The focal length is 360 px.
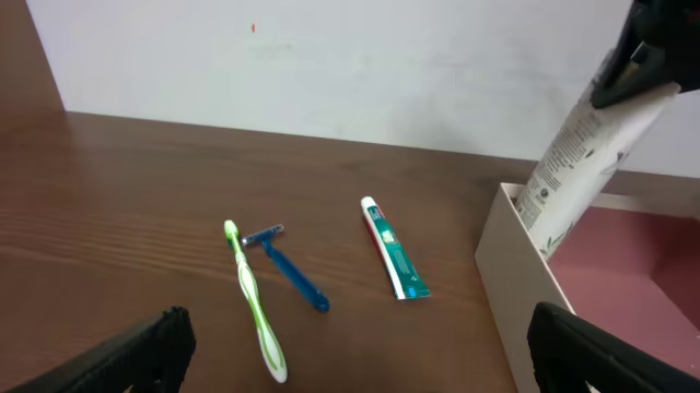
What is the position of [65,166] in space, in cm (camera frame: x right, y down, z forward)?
(-38.6, -4.1, 47.1)

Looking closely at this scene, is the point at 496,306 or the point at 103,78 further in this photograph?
the point at 103,78

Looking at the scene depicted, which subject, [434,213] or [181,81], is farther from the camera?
[181,81]

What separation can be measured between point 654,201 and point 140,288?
0.670 m

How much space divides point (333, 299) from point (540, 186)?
7.73 inches

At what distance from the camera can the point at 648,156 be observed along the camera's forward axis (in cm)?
59.1

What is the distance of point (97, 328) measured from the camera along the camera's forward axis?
27.0 centimetres

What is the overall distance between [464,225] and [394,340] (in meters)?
0.194

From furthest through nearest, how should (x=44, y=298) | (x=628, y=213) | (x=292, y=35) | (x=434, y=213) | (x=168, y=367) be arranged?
(x=292, y=35) → (x=434, y=213) → (x=628, y=213) → (x=44, y=298) → (x=168, y=367)

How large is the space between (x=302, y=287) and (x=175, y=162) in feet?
1.018

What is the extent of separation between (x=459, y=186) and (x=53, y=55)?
27.26 inches

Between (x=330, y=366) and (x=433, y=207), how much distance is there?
25.5 centimetres

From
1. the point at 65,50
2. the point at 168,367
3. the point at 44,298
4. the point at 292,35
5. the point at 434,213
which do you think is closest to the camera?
the point at 168,367

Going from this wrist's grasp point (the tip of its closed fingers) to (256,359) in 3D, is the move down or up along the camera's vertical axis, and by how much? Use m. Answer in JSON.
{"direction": "down", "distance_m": 0.086}

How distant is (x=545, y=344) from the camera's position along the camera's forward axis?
88 mm

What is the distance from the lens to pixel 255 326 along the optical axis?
0.284 metres

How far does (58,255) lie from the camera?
0.331m

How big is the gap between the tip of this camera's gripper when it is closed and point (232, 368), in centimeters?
19.9

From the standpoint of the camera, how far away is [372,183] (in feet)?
1.631

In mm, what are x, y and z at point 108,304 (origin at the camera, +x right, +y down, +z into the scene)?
(-201, 88, 290)

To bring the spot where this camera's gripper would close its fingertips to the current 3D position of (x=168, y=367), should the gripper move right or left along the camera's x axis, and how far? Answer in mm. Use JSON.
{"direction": "left", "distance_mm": 43}

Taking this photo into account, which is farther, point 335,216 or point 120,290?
point 335,216

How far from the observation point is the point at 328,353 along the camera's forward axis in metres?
0.269

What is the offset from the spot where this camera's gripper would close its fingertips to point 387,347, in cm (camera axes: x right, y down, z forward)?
(2.8, 8.4, 18.2)

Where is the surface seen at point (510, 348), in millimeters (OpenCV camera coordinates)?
(119, 115, 268)

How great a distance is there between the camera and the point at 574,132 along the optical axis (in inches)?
9.97

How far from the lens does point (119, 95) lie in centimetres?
61.1
